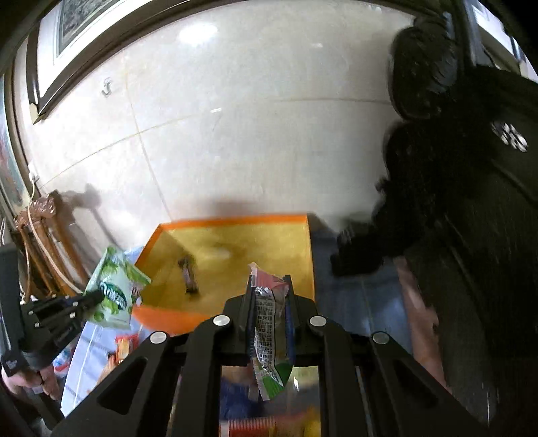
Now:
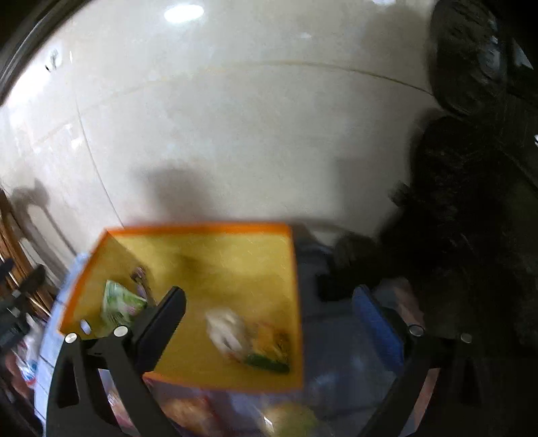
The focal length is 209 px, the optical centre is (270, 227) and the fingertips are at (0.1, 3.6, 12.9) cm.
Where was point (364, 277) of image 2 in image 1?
[367, 253]
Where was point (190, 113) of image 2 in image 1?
[231, 135]
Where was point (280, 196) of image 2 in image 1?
[298, 195]
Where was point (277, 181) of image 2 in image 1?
[296, 184]
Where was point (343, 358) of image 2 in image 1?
[355, 320]
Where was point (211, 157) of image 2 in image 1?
[247, 168]
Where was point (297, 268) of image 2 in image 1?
[311, 247]
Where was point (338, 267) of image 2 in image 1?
[343, 244]
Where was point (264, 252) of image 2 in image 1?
[288, 236]
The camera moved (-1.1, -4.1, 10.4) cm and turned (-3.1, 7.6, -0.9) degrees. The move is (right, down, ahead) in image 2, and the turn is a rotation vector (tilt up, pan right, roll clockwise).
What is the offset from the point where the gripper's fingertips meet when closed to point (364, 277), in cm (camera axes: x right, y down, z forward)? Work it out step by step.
In image 1: (367, 253)
Lens distortion: small
Corrected for the turn = (367, 253) rotated by (3.1, -7.6, 0.9) degrees = (334, 242)
Disparity in y = 242 - 277 = -35 px
Pixels from centre = 242 - 227 = 15 px
Depth = (focal length · move down - pixels from centre · move ahead) / disparity = (209 · (-4.1) - 15 · 10.4) / (-35) = (-856.9 - 156) / (-35) = -1012.9 / (-35) = 28.9 cm
Right of the camera ≈ 14.4 cm
Down from the camera ≈ 7.5 cm
Offset = (right, down, depth) - fingertips = (14.4, 7.5, 28.9) - (0.1, 3.6, 12.9) = (14.3, 3.9, 16.0) cm
If I closed now, would that point be between the fingertips? no
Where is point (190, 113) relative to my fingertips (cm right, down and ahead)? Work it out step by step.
In image 1: (231, 135)
Lens distortion: too large to triangulate
Depth ≈ 21.7 cm
Right of the camera ≈ -10.0 cm
Down from the camera ≈ -14.2 cm
Offset = (right, down, depth) - fingertips = (-10.0, -14.2, 21.7) - (0.1, 3.6, 12.9) = (-10.1, -17.8, 8.8) cm
If I closed now, would that point be between the fingertips? no
